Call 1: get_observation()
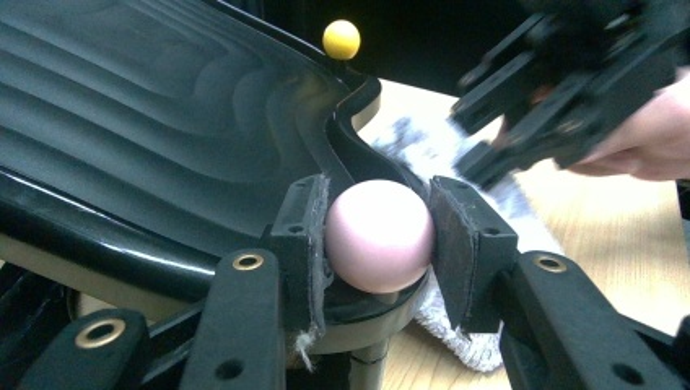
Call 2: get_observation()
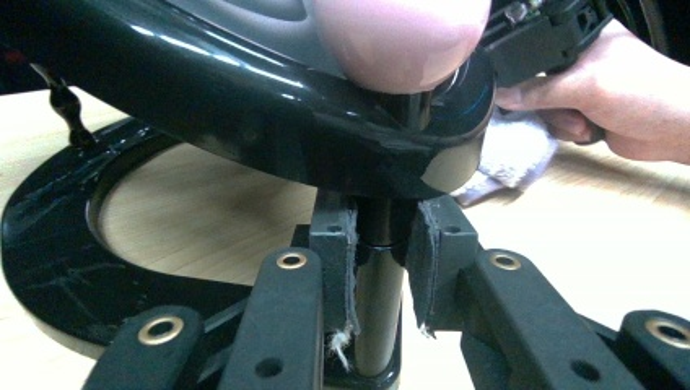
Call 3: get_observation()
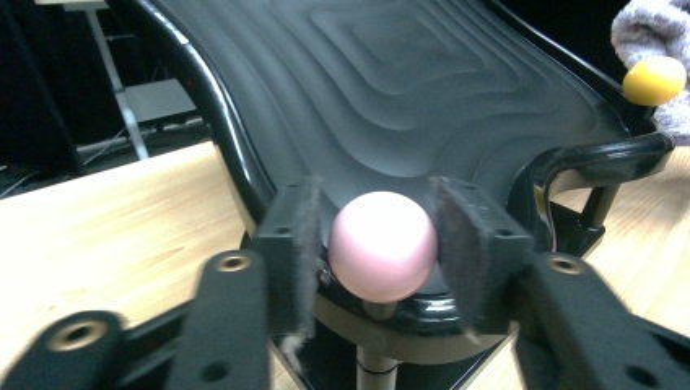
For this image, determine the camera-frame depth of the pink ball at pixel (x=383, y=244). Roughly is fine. Around 8 cm.
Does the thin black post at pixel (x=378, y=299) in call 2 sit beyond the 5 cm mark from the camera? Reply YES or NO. YES.
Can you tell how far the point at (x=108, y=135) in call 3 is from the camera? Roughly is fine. Around 174 cm.
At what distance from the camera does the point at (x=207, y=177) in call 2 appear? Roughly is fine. Around 25 cm.
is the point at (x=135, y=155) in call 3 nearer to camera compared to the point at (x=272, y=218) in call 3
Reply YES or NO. NO.
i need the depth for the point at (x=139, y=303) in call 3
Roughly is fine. Around 25 cm.
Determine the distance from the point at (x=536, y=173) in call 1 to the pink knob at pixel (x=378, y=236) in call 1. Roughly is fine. Around 37 cm.
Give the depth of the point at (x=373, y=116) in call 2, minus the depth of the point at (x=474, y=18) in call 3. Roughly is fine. -21 cm.
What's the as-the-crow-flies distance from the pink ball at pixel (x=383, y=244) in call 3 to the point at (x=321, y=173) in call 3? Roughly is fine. Around 7 cm.
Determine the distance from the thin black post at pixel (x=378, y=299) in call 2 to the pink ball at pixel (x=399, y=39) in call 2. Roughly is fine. Around 7 cm.
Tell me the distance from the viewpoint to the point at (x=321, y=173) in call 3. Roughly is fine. Around 15 cm.
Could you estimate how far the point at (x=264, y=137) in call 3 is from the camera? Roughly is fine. Around 15 cm.
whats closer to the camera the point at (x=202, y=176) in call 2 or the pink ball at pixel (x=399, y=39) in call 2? The pink ball at pixel (x=399, y=39) in call 2.
